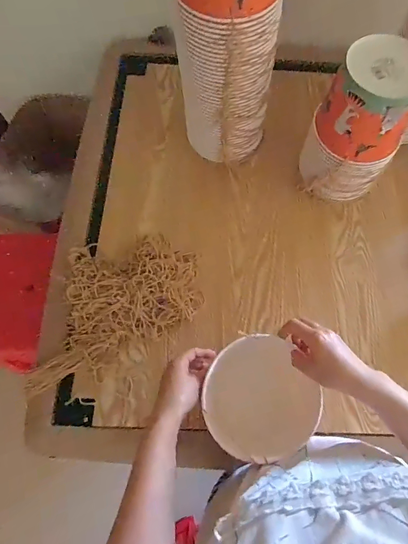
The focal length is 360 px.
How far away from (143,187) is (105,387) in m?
0.392

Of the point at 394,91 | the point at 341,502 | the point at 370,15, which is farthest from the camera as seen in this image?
the point at 370,15

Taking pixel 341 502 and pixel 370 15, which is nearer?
pixel 341 502

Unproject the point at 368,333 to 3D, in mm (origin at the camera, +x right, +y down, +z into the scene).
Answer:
(305, 114, 639)

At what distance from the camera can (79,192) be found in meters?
0.752

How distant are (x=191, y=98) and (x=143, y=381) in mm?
512

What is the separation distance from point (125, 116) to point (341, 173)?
49.6cm

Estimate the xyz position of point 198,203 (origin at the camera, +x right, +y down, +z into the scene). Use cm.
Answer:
(-1.0, -13.9, 72.1)

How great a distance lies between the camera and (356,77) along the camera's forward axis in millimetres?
510

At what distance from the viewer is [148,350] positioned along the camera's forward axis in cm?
63.3

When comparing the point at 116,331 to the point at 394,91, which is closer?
the point at 394,91

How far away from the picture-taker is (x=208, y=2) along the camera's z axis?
449 mm

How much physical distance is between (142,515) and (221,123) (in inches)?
23.60

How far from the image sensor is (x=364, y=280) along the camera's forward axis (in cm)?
66.3

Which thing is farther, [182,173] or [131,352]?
[182,173]

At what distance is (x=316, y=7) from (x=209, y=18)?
0.344 meters

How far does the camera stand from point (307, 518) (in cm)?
28.8

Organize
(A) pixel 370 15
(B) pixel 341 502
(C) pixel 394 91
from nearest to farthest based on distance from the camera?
(B) pixel 341 502
(C) pixel 394 91
(A) pixel 370 15

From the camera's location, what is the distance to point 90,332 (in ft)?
2.073

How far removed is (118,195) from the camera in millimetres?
745

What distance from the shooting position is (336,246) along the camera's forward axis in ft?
2.242

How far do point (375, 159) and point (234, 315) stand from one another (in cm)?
37.4

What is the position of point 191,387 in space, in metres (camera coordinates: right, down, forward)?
(-0.016, 0.156, 0.492)
